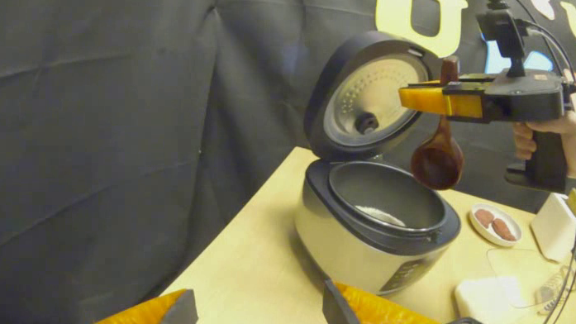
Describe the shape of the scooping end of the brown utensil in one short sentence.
The scooping end is a rounded bowl shape.
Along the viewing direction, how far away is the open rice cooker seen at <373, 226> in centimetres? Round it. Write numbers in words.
thirty-four centimetres
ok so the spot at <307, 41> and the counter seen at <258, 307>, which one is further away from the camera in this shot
the spot at <307, 41>
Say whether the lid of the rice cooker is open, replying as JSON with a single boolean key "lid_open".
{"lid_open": true}
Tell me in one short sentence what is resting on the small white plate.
Reddish-brown, roundish pieces are resting on the small white plate.
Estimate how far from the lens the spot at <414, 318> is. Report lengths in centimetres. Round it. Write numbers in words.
nine centimetres
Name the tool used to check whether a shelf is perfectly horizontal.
A spirit level
